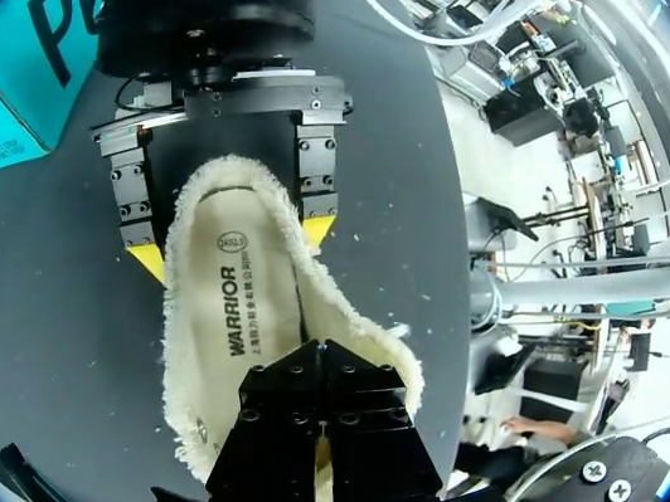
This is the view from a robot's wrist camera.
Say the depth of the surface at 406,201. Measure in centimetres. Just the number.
23.6
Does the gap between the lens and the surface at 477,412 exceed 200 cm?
no
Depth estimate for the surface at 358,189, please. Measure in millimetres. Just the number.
215
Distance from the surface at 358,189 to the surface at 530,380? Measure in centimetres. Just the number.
182.5
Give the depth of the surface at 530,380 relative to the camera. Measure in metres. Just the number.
1.211
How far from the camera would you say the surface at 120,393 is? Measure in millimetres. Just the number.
116
